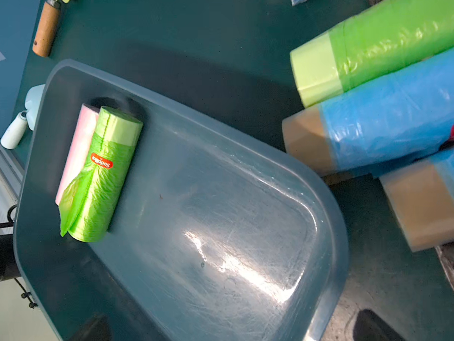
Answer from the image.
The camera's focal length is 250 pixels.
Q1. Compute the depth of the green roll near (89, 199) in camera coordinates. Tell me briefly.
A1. The depth at the green roll near (89, 199) is 283 millimetres.

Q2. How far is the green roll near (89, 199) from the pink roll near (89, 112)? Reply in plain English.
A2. Straight-line distance, the green roll near (89, 199) to the pink roll near (89, 112): 96 millimetres.

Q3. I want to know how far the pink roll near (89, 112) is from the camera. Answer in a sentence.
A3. The camera sees the pink roll near (89, 112) at a depth of 296 millimetres.

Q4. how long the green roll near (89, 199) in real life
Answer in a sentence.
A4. From one end to the other, the green roll near (89, 199) is roughly 148 millimetres.

